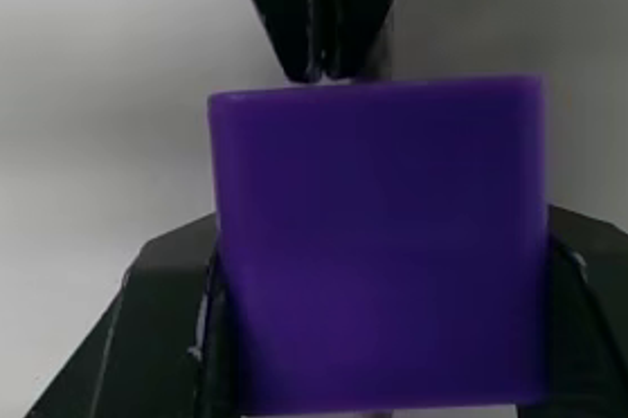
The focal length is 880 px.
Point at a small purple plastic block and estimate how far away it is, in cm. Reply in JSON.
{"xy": [381, 207], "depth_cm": 7.5}
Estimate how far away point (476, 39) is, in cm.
9.8
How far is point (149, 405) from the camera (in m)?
0.064
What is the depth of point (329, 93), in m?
0.075
